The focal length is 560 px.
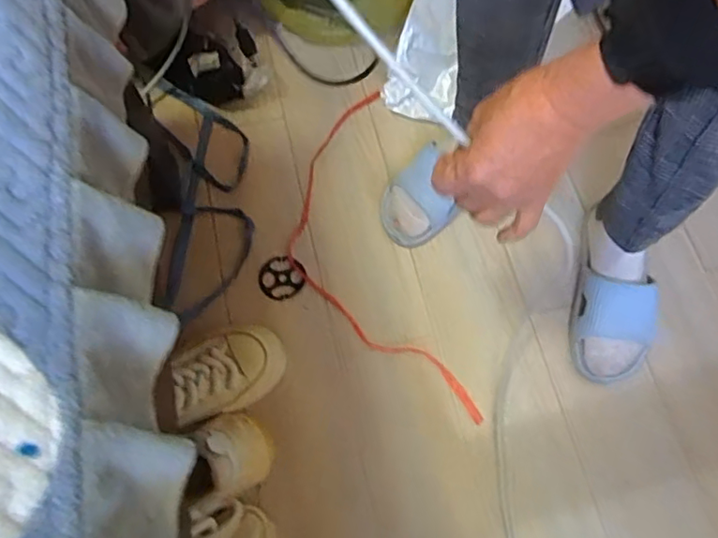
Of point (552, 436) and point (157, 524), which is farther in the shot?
point (552, 436)

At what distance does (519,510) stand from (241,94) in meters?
0.679

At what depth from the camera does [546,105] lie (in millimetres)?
356

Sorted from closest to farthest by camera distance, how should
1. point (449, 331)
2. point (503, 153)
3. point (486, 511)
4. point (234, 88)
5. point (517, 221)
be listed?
point (503, 153) < point (517, 221) < point (486, 511) < point (449, 331) < point (234, 88)

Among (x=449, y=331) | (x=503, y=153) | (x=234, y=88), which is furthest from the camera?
(x=234, y=88)

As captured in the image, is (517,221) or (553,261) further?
(553,261)

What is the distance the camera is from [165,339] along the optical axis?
25.8 centimetres

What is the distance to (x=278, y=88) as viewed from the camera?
86.6 centimetres

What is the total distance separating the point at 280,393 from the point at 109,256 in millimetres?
502

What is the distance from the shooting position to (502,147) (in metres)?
0.375

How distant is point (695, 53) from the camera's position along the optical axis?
0.956 feet

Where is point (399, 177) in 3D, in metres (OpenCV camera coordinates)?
(0.057, -0.128, 0.789)

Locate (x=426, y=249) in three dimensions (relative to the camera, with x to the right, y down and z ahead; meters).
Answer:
(0.094, -0.027, 0.787)

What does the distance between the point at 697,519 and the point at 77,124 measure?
78.8cm

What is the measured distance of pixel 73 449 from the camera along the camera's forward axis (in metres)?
0.207

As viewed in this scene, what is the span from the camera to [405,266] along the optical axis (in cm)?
78.0

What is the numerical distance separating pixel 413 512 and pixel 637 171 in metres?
0.478

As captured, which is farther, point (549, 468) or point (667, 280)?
point (667, 280)

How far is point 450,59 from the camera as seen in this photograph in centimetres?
82.6

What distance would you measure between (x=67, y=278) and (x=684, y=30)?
321mm

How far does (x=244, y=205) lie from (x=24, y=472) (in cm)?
62.0

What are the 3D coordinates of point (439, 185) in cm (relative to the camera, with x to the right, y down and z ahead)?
(6.1, -6.3, 42.4)

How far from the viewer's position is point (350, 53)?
0.903m
